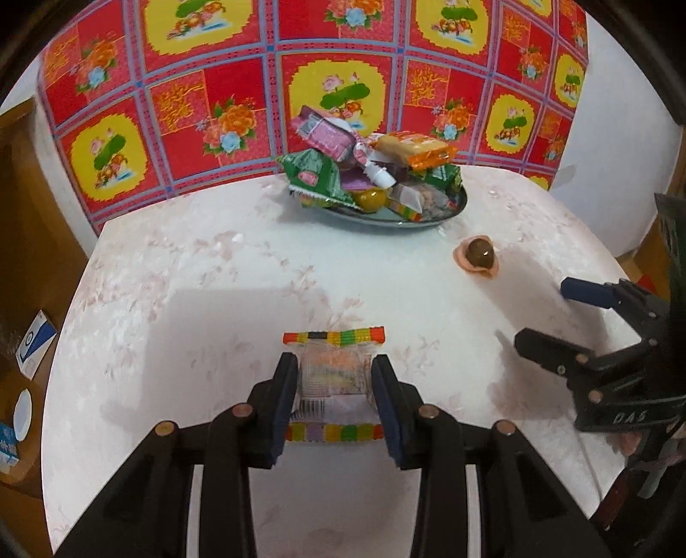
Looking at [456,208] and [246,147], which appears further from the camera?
[246,147]

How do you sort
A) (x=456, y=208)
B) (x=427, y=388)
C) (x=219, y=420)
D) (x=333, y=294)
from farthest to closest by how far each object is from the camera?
(x=456, y=208)
(x=333, y=294)
(x=427, y=388)
(x=219, y=420)

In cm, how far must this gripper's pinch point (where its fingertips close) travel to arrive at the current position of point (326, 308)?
3.7

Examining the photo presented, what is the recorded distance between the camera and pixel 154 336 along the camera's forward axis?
14.1cm

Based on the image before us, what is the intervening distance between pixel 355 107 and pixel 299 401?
1.009 feet

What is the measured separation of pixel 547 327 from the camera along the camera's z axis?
144 millimetres

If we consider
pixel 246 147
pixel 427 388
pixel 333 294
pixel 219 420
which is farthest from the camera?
pixel 246 147

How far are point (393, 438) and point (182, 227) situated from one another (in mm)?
240

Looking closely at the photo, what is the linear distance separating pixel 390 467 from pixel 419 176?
217 millimetres

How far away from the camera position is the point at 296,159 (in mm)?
180

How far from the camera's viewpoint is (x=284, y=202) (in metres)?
0.235

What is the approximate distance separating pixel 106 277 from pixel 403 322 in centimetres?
25.3

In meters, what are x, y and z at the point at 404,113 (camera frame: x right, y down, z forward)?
(0.093, -0.228, 0.268)

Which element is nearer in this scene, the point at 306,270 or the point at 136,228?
the point at 306,270

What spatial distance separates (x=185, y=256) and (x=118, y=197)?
194 mm

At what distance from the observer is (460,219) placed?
0.221 m

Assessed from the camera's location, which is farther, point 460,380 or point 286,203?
point 286,203

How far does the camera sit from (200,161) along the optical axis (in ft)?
0.840

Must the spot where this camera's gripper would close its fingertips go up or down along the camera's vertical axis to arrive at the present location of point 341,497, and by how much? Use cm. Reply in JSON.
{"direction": "down", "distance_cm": 5.7}

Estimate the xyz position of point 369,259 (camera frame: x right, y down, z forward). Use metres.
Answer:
(0.027, -0.024, 0.184)

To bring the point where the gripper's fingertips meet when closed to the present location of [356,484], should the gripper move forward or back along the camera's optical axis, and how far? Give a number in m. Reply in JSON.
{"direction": "back", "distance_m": 0.036}

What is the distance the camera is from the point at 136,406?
111mm

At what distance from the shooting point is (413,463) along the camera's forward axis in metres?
0.064

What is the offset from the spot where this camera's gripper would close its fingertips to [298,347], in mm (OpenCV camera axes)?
(-16, -9, -9)

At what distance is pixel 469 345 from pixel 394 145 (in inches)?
6.89

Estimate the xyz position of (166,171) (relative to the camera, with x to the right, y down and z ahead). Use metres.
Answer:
(-0.202, -0.147, 0.249)

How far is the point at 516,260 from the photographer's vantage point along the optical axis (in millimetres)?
188
